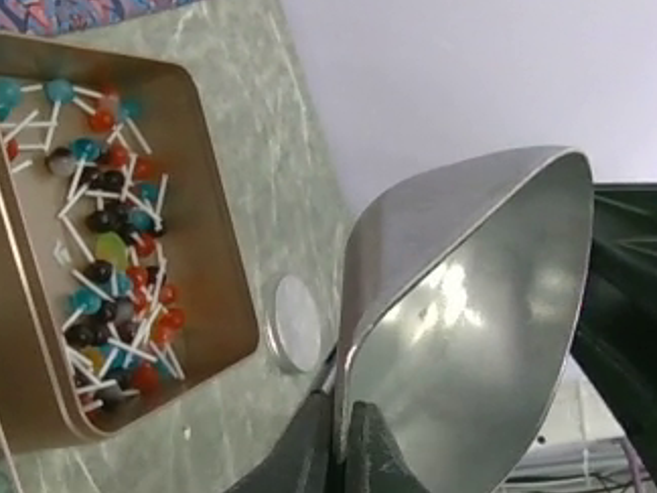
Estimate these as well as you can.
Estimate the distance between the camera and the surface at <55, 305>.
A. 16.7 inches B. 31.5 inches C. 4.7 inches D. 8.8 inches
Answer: A. 16.7 inches
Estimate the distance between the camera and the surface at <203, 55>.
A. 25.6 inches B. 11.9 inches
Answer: A. 25.6 inches
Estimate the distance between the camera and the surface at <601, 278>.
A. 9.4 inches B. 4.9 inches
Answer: A. 9.4 inches
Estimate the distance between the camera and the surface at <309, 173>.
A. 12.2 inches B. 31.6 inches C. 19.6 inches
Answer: B. 31.6 inches
